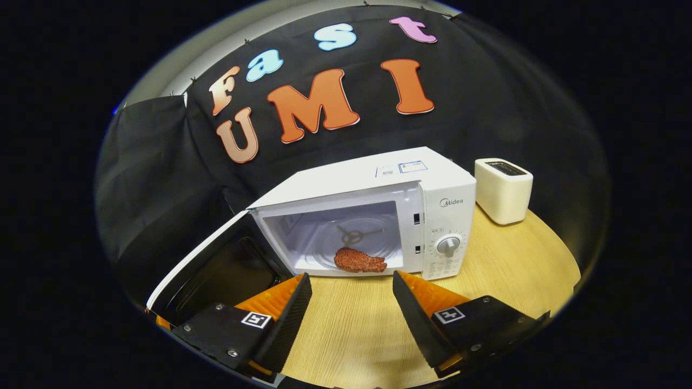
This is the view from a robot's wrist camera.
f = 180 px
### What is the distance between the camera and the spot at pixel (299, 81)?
About 57.8 centimeters.

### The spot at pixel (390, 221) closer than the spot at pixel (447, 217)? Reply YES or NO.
NO.

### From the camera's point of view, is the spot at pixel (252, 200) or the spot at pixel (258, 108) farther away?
The spot at pixel (252, 200).

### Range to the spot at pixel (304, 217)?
About 54.2 centimeters.

